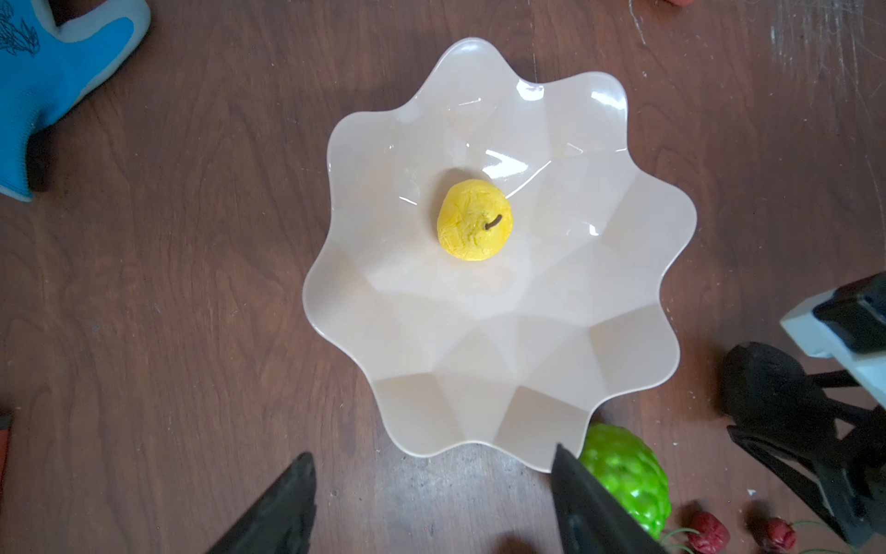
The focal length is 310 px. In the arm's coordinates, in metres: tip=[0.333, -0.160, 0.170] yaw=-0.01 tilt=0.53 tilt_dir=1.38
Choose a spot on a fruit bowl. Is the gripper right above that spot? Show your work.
Fruit bowl: at (493, 349)
Where the gripper would land: (414, 374)
Error right in the picture ≈ 0.063 m
Error up in the picture ≈ 0.012 m
Picture right, in the arm's axes = (cos(yaw), sin(yaw)) = (cos(-0.01), sin(-0.01)) = (1.000, -0.010)
Picture up, in the arm's axes = (-sin(yaw), cos(yaw)) = (0.010, 1.000)
Move = error right × picture right + error up × picture up = 0.063 × (1.000, -0.010) + 0.012 × (0.010, 1.000) = (0.063, 0.011) m
Target = tip + move = (0.333, -0.160) + (0.063, 0.011) = (0.396, -0.149) m
Distance to move = √(0.063² + 0.011²) = 0.064 m
Lined up (within 0.02 m)? 0.064 ≥ 0.02, so no
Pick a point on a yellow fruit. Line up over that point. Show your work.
Yellow fruit: at (475, 220)
Where the gripper would land: (414, 374)
Error right in the picture ≈ 0.040 m
Error up in the picture ≈ 0.097 m
Picture right, in the arm's axes = (cos(yaw), sin(yaw)) = (cos(-0.01), sin(-0.01)) = (1.000, -0.010)
Picture up, in the arm's axes = (-sin(yaw), cos(yaw)) = (0.010, 1.000)
Move = error right × picture right + error up × picture up = 0.040 × (1.000, -0.010) + 0.097 × (0.010, 1.000) = (0.041, 0.097) m
Target = tip + move = (0.333, -0.160) + (0.041, 0.097) = (0.374, -0.063) m
Distance to move = √(0.041² + 0.097²) = 0.105 m
Lined up before the move (within 0.02 m)? 0.105 ≥ 0.02, so no
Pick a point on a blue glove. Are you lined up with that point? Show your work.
Blue glove: at (72, 52)
Where the gripper would land: (414, 374)
Error right in the picture ≈ -0.231 m
Error up in the picture ≈ 0.203 m
Picture right, in the arm's axes = (cos(yaw), sin(yaw)) = (cos(-0.01), sin(-0.01)) = (1.000, -0.010)
Picture up, in the arm's axes = (-sin(yaw), cos(yaw)) = (0.010, 1.000)
Move = error right × picture right + error up × picture up = -0.231 × (1.000, -0.010) + 0.203 × (0.010, 1.000) = (-0.229, 0.205) m
Target = tip + move = (0.333, -0.160) + (-0.229, 0.205) = (0.104, 0.045) m
Distance to move = √((-0.229)² + 0.205²) = 0.307 m
Lined up (within 0.02 m)? 0.307 ≥ 0.02, so no
